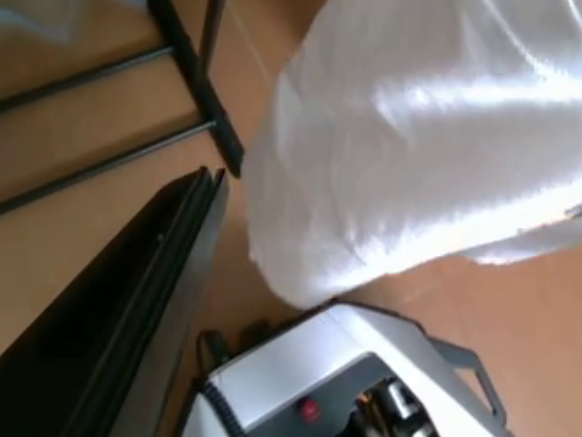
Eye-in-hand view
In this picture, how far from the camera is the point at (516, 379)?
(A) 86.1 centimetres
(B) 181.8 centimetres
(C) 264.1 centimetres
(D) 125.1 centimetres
(D)
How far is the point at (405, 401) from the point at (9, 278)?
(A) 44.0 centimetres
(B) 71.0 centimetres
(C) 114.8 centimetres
(B)
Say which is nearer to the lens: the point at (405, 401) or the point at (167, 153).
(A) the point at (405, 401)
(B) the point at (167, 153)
(A)
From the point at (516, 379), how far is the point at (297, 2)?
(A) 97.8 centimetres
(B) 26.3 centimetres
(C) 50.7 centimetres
(A)
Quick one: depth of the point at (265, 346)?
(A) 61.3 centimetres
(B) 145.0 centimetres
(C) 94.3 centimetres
(C)
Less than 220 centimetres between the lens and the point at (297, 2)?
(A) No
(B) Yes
(B)
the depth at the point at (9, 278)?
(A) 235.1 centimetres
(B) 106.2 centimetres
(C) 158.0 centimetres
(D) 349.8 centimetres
(B)
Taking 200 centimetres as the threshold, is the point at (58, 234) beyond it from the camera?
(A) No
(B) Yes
(A)
